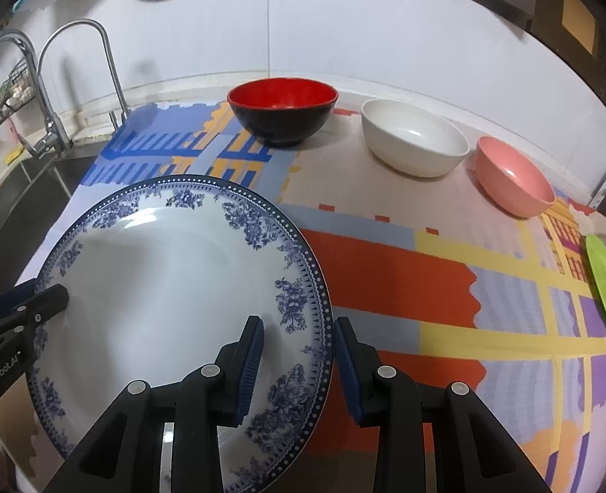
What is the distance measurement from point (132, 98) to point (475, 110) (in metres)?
0.59

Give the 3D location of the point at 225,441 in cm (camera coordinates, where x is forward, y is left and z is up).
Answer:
(8.8, 3.6, -9.0)

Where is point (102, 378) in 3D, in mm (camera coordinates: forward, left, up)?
(103, 123, -80)

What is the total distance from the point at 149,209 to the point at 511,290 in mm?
308

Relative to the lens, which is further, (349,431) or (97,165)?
(97,165)

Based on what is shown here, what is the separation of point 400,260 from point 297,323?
0.10 m

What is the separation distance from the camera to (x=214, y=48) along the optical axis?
0.915ft

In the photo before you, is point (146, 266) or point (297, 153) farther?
point (297, 153)

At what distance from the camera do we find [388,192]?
0.761 feet

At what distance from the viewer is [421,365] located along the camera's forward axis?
0.14 m

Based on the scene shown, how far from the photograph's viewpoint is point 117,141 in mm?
279

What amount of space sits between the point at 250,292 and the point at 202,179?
87 mm

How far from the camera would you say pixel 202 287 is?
0.14 m

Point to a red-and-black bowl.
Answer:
[281, 108]

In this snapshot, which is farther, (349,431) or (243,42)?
(243,42)

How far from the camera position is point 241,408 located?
67 mm

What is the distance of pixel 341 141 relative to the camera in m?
0.28

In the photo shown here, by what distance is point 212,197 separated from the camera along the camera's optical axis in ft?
0.52
